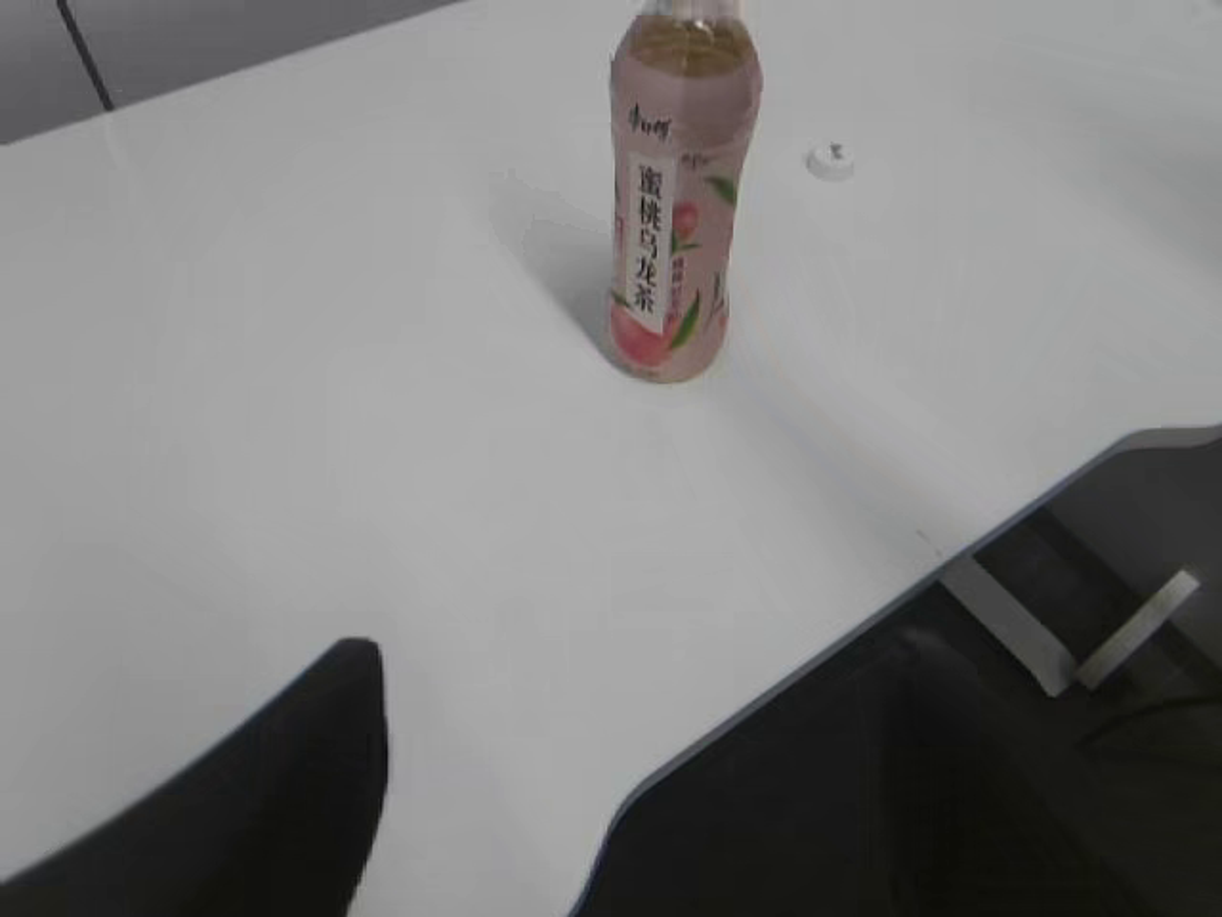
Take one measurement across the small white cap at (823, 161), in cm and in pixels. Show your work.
True span ~ 2.9 cm
Edge pixels: (806, 161), (854, 161)
Span in pixels = 854 - 806 = 48 px
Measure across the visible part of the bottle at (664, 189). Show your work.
True span ~ 5.2 cm
Edge pixels: (615, 189), (737, 191)
Span in pixels = sqrt((737 - 615)**2 + (191 - 189)**2) = 122 px
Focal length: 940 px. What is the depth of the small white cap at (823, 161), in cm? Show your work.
Depth = focal length * true span / span in pixels = 940 * 2.9 / 48 = 56.8 cm
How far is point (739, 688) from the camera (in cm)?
37.9
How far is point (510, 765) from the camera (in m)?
0.361
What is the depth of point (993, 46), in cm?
67.8
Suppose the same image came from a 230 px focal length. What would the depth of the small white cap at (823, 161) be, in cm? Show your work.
Depth = focal length * true span / span in pixels = 230 * 2.9 / 48 = 13.9 cm
